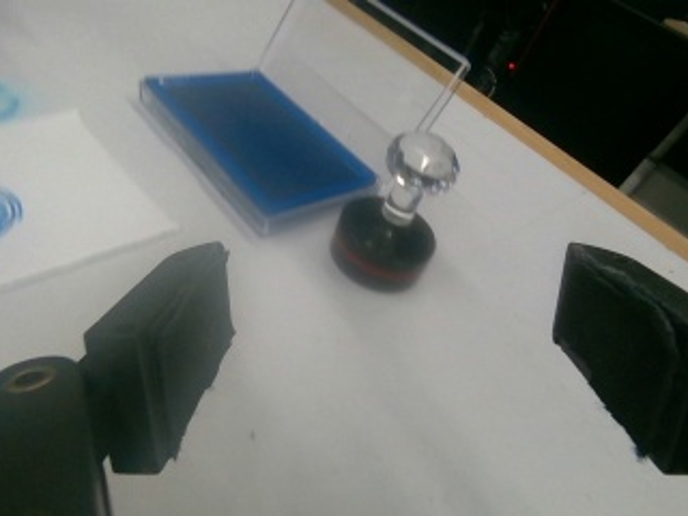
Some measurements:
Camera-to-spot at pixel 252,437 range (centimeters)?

Its depth is about 16.7 cm.

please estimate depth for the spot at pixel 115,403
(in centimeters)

Close to 6.5 cm.

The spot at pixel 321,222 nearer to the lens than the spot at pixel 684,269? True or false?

True.

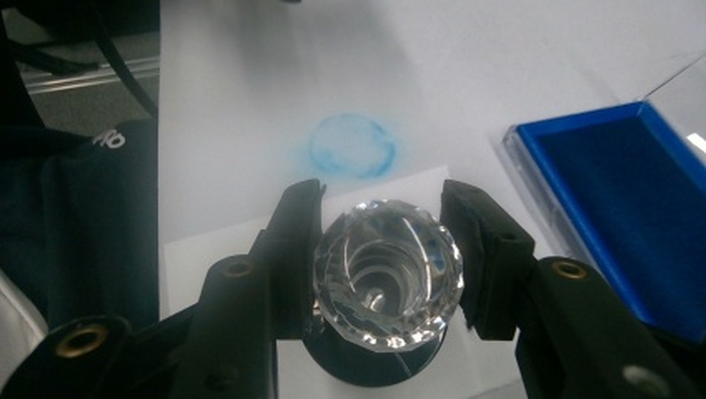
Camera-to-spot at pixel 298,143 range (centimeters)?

Its depth is about 20.6 cm.

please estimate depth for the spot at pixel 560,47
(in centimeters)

Close to 25.3 cm.

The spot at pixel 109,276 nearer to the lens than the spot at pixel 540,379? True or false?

False.

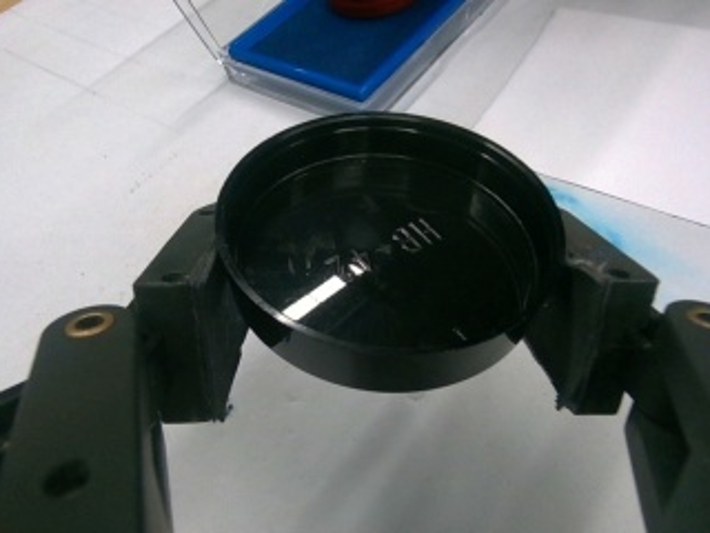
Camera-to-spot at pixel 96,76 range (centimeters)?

Its depth is about 26.6 cm.

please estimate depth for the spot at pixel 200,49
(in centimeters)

Close to 26.6 cm.

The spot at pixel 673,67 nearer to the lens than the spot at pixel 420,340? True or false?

False.

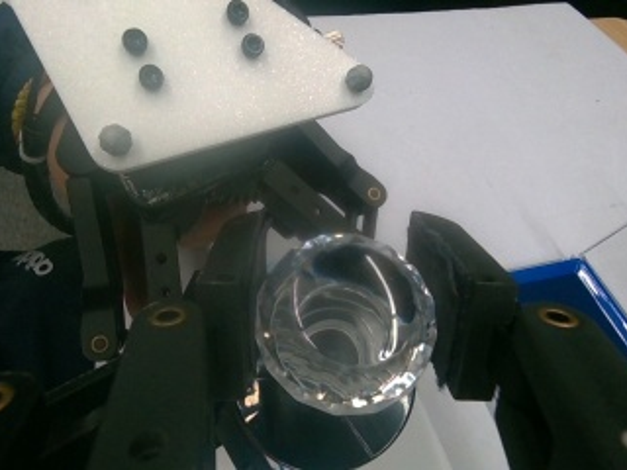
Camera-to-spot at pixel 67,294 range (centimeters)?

Its depth is about 26.1 cm.

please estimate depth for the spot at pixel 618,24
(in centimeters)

Close to 50.8 cm.

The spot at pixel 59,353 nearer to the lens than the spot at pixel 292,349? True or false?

False.

